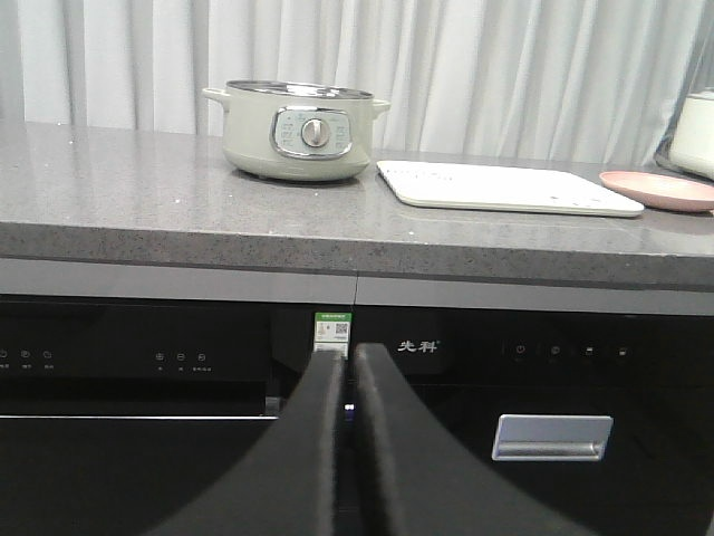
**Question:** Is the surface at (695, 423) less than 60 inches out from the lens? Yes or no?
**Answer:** Yes

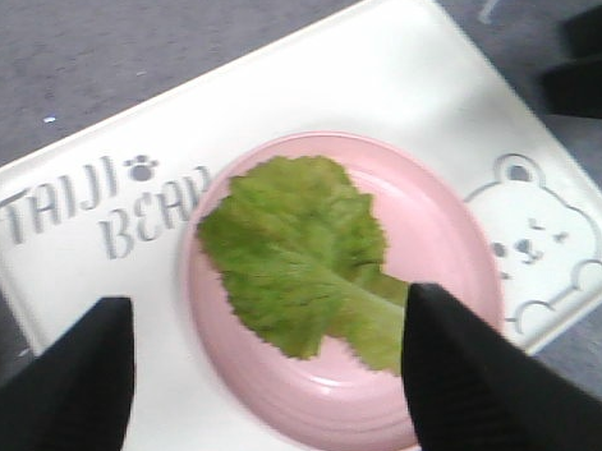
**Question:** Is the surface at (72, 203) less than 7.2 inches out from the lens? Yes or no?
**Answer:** No

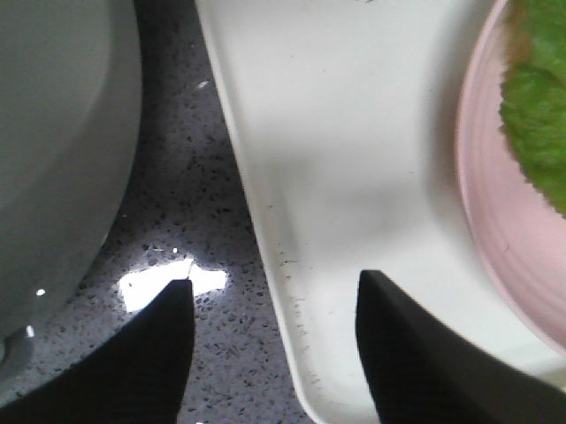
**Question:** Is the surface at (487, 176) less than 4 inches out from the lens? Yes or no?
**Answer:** No

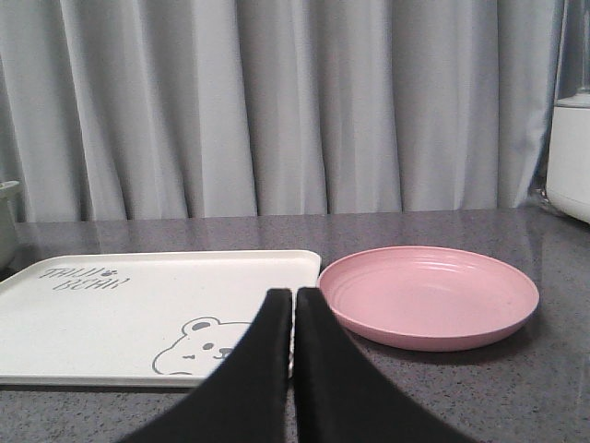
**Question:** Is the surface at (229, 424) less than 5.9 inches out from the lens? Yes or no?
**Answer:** Yes

